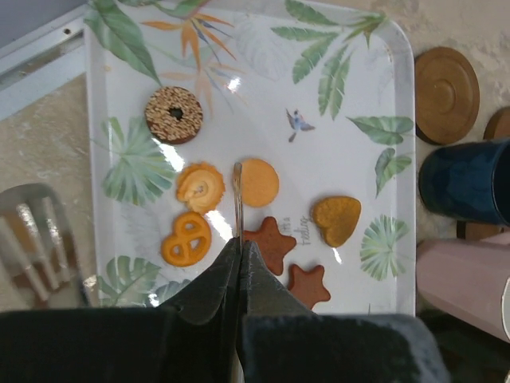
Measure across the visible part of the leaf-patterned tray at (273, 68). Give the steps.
Physical span ≈ 30.5 cm
Opposite edges: (92, 156), (414, 156)
Span in the image = 414 − 92 = 322 px
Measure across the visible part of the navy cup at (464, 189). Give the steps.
Physical span ≈ 7.9 cm
Opposite edges: (464, 144), (464, 220)
Span in the image = 220 − 144 = 76 px
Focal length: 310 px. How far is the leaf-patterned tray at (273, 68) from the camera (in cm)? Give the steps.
Distance from the camera = focal length × physical span / span in the image = 310 × 30.5 / 322 = 29.4 cm
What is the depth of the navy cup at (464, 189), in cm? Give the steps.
Distance from the camera = focal length × physical span / span in the image = 310 × 7.9 / 76 = 32.2 cm
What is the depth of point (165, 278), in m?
0.259
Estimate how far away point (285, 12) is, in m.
0.282
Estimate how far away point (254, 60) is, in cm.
27.8
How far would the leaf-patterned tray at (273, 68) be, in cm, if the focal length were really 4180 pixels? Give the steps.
Distance from the camera = focal length × physical span / span in the image = 4180 × 30.5 / 322 = 395.9 cm
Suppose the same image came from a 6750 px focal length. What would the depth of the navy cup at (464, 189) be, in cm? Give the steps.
Distance from the camera = focal length × physical span / span in the image = 6750 × 7.9 / 76 = 701.6 cm
